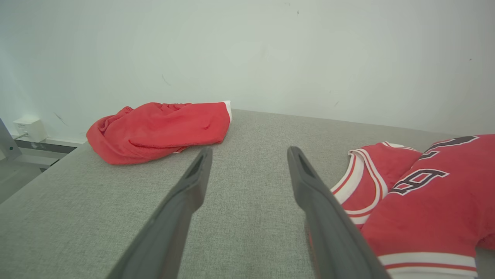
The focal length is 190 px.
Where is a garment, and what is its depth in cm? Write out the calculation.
Pixel: (152, 131)
Endpoints: (88, 142), (231, 118)
Size in pixels = √((231 − 88)² + (142 − 118)²) = 145 px
Actual size ≈ 22.8 cm
Distance = focal length × actual size / size in pixels = 190 × 22.8 / 145 = 29.9 cm
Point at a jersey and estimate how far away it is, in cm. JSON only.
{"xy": [380, 162], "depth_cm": 29.0}
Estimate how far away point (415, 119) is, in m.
0.645
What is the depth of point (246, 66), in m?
0.595
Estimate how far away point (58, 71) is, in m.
0.625
